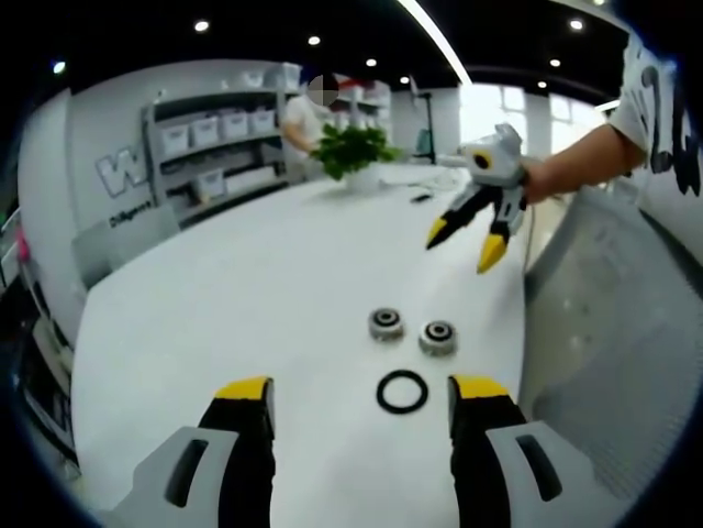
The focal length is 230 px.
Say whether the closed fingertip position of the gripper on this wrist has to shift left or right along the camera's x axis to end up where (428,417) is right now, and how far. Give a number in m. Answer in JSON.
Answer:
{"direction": "right", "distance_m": 0.058}

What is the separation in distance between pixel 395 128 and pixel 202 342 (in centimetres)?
543.8

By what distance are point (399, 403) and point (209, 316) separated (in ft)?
0.995

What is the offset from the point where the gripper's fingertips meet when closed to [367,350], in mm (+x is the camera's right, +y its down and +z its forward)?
(8, 28, 126)

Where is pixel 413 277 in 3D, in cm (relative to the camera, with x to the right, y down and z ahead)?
(8.7, 1.2, 35.5)

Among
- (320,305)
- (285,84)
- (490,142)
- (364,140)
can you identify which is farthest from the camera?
(285,84)

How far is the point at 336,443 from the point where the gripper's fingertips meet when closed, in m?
0.093

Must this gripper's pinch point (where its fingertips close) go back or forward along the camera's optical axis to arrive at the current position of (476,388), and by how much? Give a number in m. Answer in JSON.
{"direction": "back", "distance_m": 0.032}

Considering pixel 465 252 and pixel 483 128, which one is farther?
pixel 483 128

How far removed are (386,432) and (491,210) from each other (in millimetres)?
695

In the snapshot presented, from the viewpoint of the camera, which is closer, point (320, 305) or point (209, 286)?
point (320, 305)

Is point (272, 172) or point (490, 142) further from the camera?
point (272, 172)

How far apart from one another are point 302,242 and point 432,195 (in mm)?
556

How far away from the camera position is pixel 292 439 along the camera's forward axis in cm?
15.5

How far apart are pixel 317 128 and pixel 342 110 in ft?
7.039

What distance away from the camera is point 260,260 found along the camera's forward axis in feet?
1.526

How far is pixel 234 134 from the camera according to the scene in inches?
68.22

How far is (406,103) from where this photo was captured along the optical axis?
4.084 meters

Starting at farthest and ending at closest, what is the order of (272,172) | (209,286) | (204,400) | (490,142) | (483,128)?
(483,128)
(272,172)
(209,286)
(490,142)
(204,400)

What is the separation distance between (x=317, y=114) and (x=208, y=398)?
187.4 centimetres

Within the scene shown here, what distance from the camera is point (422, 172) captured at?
4.676 ft

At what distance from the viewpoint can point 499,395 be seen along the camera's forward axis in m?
0.075

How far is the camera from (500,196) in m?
0.264

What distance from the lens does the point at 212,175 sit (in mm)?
1880

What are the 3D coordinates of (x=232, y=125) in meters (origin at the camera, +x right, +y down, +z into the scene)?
(-1.185, -1.367, 1.672)

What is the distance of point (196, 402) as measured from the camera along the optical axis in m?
0.178

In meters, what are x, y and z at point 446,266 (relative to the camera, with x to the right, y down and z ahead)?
(0.150, -0.006, 0.372)
